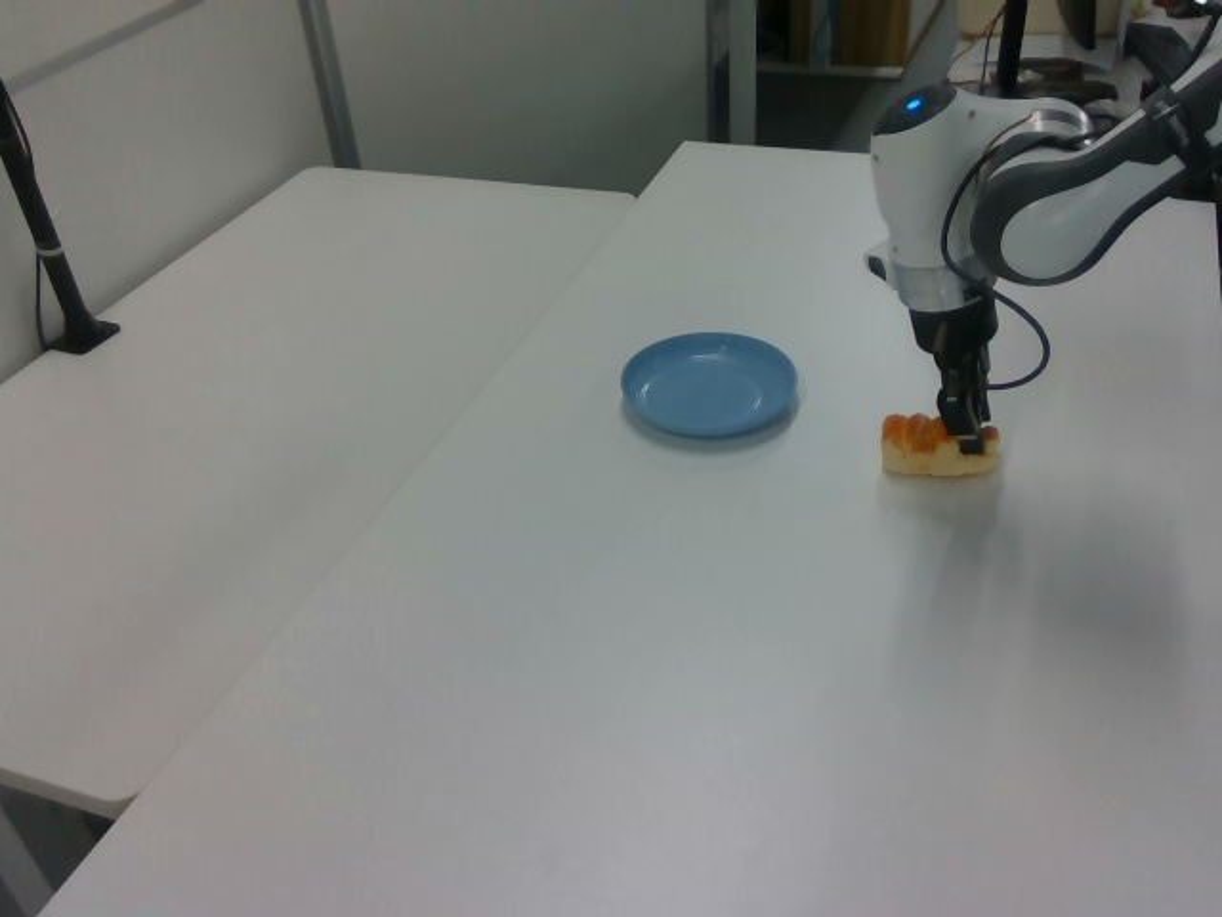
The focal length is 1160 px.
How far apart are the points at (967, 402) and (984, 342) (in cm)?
5.5
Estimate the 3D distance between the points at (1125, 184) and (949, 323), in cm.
22.5
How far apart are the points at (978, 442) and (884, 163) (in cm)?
30.9
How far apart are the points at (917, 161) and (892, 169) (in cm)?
2.2
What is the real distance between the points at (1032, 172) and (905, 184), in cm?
11.7
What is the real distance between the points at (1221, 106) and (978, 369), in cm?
32.9
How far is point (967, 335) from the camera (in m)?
1.04
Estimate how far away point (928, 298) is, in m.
1.02
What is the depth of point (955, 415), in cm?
107.2
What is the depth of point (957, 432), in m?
1.09
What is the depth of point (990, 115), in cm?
93.0
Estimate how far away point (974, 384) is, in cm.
108.5
